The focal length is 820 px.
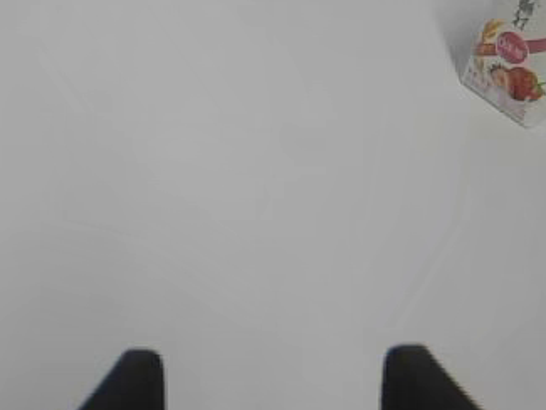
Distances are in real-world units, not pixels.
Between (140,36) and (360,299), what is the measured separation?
0.24 m

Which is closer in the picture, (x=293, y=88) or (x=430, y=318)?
(x=430, y=318)

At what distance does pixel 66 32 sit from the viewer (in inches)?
21.19

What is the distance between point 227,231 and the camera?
1.425ft

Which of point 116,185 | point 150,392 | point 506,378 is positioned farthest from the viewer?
point 116,185

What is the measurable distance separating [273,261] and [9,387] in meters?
0.14

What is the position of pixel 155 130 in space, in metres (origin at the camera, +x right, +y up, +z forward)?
(-0.069, 0.044, 0.481)

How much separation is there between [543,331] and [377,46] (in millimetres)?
221

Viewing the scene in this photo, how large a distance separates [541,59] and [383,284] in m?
0.15

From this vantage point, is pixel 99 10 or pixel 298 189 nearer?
pixel 298 189

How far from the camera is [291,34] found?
541 mm

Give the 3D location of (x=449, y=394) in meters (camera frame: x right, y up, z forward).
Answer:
(0.022, -0.023, 0.103)

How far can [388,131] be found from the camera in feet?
1.58

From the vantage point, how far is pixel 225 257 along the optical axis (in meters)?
0.42

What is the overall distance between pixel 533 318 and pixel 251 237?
0.14 m

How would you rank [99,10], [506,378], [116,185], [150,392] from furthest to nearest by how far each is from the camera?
[99,10], [116,185], [506,378], [150,392]

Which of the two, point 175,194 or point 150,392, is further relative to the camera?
point 175,194

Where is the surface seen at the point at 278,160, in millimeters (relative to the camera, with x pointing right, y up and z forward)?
(3, 25, 467)

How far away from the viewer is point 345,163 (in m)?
0.47

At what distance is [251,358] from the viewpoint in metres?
0.39

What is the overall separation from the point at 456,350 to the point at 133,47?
280 millimetres

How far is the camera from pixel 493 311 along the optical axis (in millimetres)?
404

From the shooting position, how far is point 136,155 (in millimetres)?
468
